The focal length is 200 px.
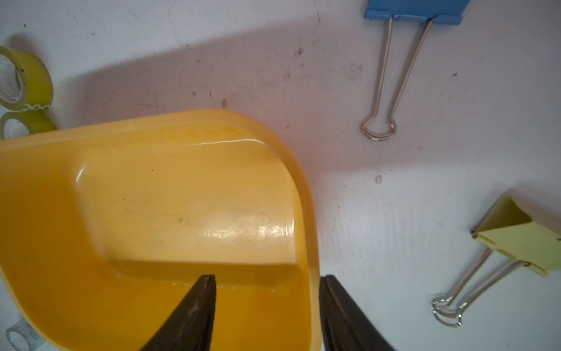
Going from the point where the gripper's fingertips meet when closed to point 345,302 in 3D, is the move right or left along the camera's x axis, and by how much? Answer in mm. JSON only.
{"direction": "right", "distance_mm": 27}

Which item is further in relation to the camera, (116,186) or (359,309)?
(116,186)

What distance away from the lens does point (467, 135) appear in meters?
0.13

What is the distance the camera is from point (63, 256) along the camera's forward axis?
0.637 ft

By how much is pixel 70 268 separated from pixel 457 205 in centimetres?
34.7

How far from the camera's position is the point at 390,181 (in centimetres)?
14.4

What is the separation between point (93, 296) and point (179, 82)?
0.701ft

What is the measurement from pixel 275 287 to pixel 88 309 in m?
0.18

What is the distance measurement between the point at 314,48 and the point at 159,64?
0.12 m

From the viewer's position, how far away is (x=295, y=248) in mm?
168

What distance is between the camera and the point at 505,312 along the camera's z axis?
0.15 metres

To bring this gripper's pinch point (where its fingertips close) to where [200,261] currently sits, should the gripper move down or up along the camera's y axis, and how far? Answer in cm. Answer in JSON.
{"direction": "down", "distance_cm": 2.7}

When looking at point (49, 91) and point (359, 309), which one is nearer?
point (359, 309)

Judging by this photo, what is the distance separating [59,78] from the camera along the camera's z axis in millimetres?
178

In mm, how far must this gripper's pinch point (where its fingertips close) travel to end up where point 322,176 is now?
85

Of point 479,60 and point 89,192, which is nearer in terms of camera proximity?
point 479,60

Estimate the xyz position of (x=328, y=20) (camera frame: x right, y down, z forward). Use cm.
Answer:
(3.6, -9.3, 12.7)

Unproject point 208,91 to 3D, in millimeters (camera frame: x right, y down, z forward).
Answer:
(-51, -61, 154)

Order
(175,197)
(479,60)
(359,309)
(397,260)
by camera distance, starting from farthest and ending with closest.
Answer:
(175,197), (397,260), (479,60), (359,309)

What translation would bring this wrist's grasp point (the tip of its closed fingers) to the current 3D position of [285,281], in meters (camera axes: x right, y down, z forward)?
(0.011, 0.039, 0.082)

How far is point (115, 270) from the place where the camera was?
215 millimetres

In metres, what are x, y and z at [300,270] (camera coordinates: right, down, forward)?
(0.024, 0.077, 0.171)

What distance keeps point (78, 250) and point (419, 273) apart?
0.32 m

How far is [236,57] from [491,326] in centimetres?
27.9

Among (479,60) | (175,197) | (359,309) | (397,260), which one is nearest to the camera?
(359,309)

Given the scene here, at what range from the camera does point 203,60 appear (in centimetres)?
14.9

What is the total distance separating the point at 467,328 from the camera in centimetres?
16.0
